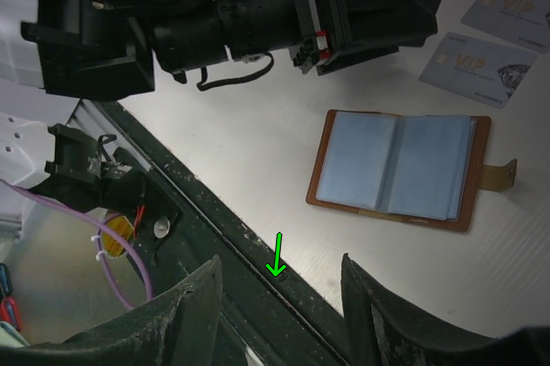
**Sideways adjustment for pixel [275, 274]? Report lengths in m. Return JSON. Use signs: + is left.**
{"left_m": 0.015}

